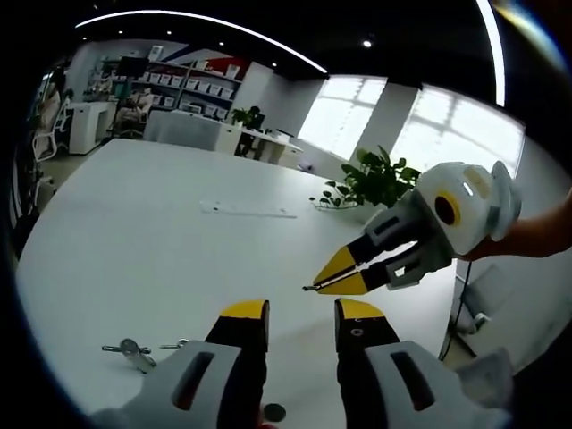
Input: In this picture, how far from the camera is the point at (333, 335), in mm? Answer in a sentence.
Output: Relative to the camera, the point at (333, 335) sits at a depth of 260 mm.
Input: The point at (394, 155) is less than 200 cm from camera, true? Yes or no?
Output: No.
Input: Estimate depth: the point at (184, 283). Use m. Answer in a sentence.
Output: The distance between the lens and the point at (184, 283) is 0.229 m.
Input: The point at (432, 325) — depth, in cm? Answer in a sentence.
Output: From where the picture was taken, the point at (432, 325) is about 35.5 cm away.
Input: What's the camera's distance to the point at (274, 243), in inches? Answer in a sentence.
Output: From the viewpoint of this photo, the point at (274, 243) is 16.8 in away.
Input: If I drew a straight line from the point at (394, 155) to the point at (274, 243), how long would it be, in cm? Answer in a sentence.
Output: Measured in 3D, the distance from the point at (394, 155) to the point at (274, 243) is 263.2 cm.
